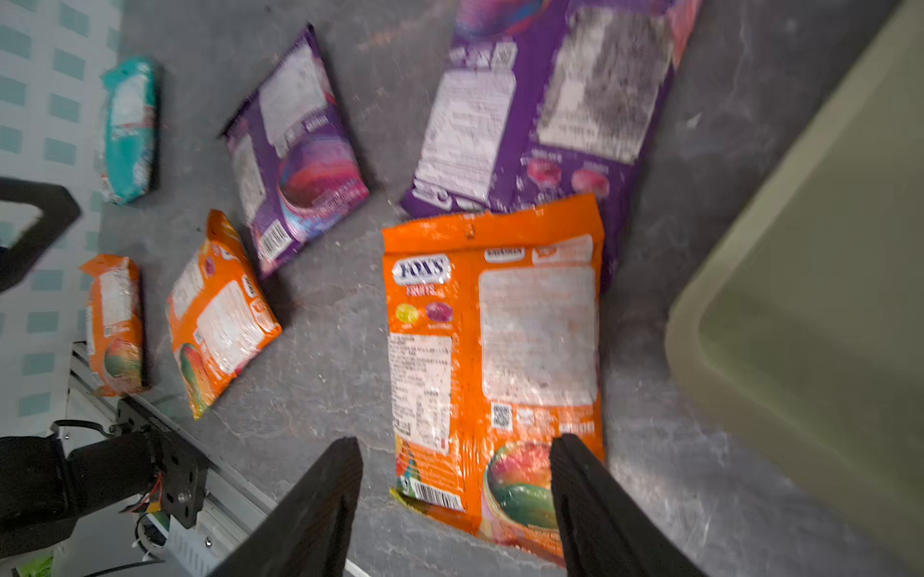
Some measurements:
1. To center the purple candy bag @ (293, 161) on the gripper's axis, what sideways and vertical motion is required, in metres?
The gripper should go 0.127 metres to the left and 0.052 metres up.
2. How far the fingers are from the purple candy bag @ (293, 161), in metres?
0.241 metres away.
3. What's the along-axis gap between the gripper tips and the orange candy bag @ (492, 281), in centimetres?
That'd be 9.7 centimetres.
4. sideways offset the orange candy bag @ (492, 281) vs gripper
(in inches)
Something like 0.8 inches to the right.
